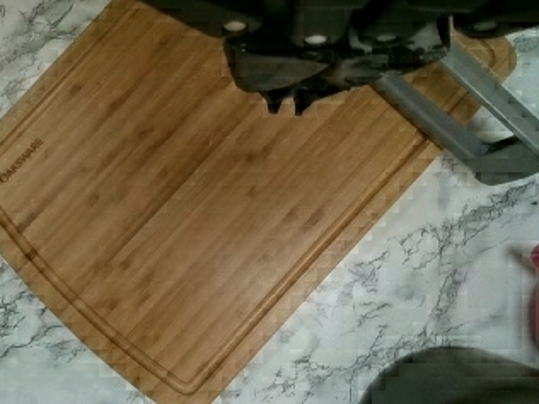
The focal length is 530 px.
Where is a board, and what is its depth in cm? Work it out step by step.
Position in the image: (168, 217)
Edge pixels: (58, 60), (309, 290)
Span in the image = √((309 − 58)² + (290 − 60)²) = 340 px
Real span ≈ 29.7 cm
Depth = focal length × real span / span in the image = 530 × 29.7 / 340 = 46.3 cm
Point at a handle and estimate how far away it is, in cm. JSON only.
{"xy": [463, 104], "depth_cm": 41.8}
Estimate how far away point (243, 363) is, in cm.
41.8
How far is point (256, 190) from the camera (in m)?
0.43
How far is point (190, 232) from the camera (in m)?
0.43
